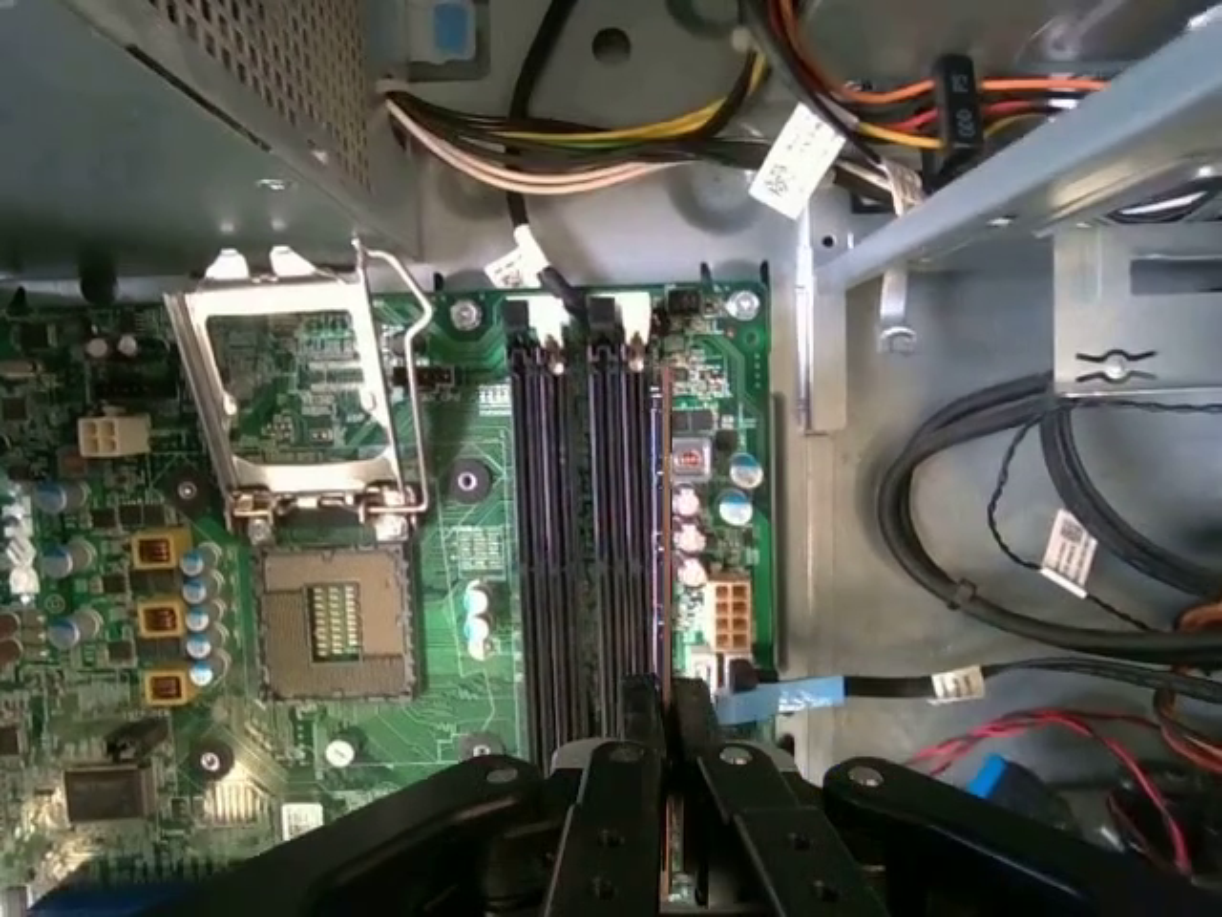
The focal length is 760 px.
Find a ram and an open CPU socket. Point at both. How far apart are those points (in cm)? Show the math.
Ram: at (663, 575), depth ≈ 19.4 cm
Open CPU socket: at (335, 612), depth ≈ 20.2 cm
Gap in the image plane ≈ 8.8 cm
Depth gap = 20.2 - 19.4 = 0.8 cm
Straight-line distance = √(gap in the image plane² + depth gap²) = √(8.8² + 0.8²) = 8.8 cm
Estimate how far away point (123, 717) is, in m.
0.21
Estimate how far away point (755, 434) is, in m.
0.20
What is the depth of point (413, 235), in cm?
19.7
